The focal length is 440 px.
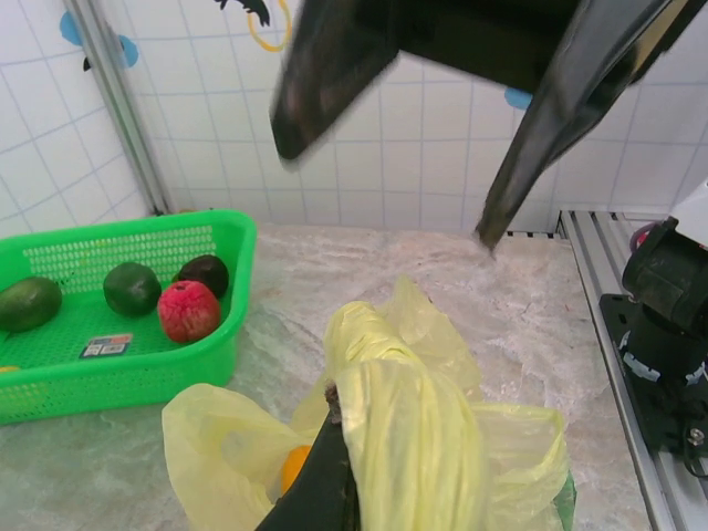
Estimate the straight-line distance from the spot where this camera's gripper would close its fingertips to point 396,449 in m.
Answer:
0.028

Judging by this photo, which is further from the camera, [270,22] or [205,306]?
[270,22]

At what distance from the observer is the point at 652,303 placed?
1.201 ft

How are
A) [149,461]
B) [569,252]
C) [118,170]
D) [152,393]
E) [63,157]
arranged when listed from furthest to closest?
[118,170], [63,157], [569,252], [152,393], [149,461]

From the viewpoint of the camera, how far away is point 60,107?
64.5 cm

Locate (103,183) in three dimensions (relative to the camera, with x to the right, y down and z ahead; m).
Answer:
(-0.424, -0.144, 0.731)

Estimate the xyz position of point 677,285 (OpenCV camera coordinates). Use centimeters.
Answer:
(25.9, 1.5, 34.1)

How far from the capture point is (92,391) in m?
0.405

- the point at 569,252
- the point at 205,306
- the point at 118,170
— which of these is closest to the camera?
the point at 205,306

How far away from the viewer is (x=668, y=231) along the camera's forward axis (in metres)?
0.351

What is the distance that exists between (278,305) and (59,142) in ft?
1.415

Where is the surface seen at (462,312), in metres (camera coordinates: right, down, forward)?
(0.132, 0.053, 0.518)

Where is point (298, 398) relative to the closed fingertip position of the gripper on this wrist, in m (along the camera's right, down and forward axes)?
(-0.056, 0.098, 0.339)

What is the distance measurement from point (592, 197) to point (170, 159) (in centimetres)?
72.5

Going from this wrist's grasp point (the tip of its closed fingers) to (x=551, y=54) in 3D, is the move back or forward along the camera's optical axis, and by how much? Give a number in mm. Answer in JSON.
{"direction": "forward", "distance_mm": 31}

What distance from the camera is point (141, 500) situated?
363mm

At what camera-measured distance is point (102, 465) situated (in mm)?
393

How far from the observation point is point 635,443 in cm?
36.8

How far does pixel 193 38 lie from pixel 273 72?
13.5cm

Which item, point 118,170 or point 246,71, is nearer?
point 246,71

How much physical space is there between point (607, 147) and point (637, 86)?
85 mm

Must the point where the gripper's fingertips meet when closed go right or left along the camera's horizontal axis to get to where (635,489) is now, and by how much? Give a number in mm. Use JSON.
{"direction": "right", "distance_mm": 222}

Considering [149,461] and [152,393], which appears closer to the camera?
[149,461]

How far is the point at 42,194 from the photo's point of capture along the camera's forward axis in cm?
62.9

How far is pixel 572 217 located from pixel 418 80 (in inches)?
12.42

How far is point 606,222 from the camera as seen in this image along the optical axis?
2.130 ft

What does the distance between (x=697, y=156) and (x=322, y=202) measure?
0.568 m
